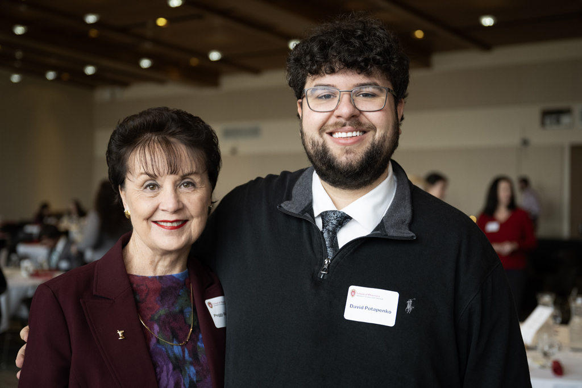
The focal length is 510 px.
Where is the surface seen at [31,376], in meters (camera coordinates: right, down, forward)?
(-0.70, 0.50, 1.38)

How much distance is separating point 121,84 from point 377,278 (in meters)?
16.2

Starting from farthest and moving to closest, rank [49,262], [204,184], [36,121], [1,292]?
[36,121], [49,262], [1,292], [204,184]

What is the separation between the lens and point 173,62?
12734mm

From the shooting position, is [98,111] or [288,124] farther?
[98,111]

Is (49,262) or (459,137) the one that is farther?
(459,137)

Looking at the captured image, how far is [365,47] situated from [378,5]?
7299 mm

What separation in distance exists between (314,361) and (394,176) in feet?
2.08

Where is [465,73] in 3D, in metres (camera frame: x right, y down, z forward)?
(4.00, -2.76, 11.66)

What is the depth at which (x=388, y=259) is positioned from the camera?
1.43 m

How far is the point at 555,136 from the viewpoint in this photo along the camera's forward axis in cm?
1084

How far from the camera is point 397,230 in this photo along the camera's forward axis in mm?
1430

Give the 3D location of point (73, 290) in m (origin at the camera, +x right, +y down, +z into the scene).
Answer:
(-0.62, 0.28, 1.46)

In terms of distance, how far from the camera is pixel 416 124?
12227 millimetres

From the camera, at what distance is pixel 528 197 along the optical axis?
10578 mm

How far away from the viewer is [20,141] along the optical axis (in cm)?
1454

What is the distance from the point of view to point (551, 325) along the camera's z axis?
2.92 m

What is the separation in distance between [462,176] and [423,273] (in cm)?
1099

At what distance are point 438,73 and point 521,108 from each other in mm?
2033

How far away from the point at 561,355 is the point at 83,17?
29.7 ft

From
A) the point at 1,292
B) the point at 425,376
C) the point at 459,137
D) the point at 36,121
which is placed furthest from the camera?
the point at 36,121

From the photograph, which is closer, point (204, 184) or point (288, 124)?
point (204, 184)

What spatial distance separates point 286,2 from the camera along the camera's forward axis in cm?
793
